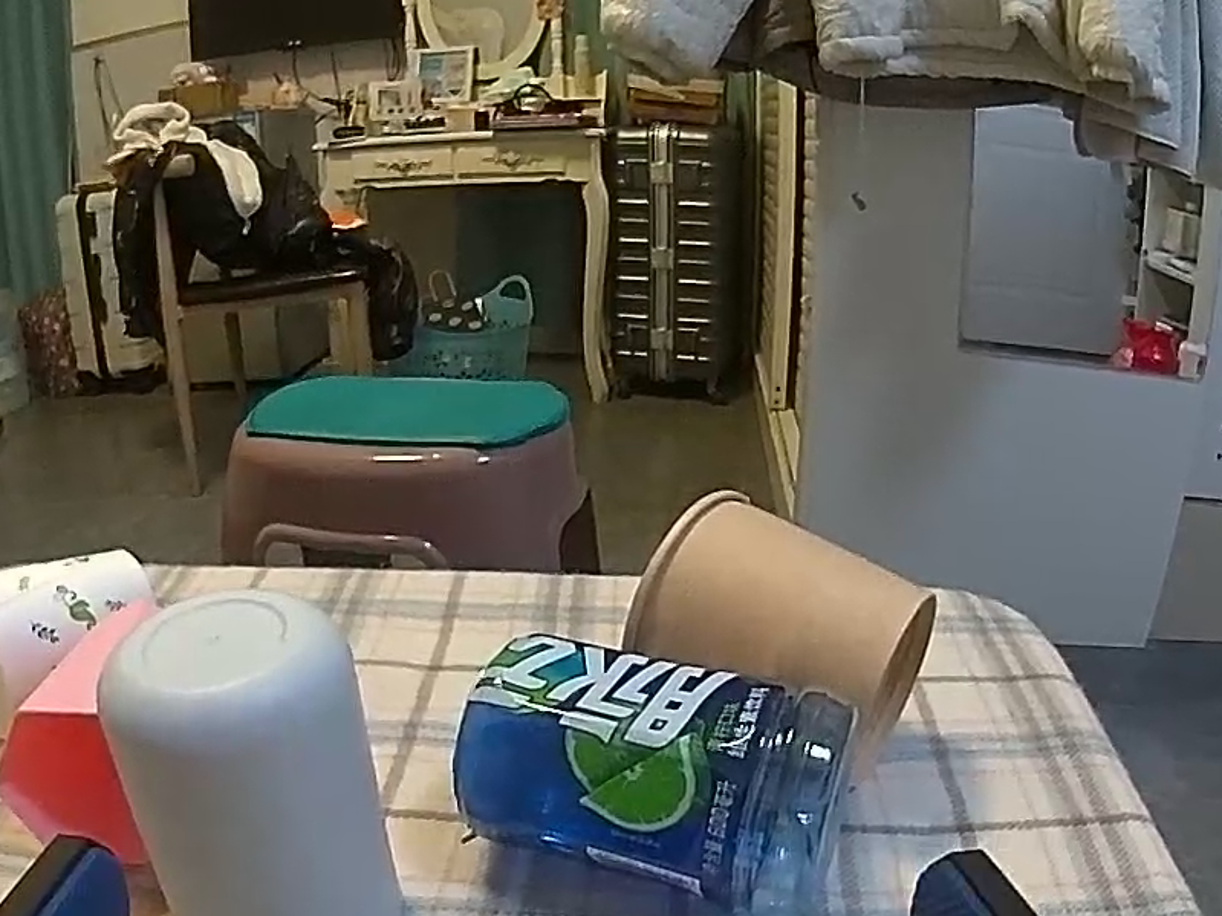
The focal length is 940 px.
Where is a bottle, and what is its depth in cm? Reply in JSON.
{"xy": [707, 780], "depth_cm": 24.3}
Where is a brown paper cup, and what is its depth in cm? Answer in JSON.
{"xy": [741, 587], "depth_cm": 31.0}
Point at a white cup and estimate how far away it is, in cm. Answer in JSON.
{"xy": [19, 621], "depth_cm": 33.7}
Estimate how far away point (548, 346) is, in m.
2.613
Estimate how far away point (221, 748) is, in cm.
21.1
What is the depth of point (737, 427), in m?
2.256
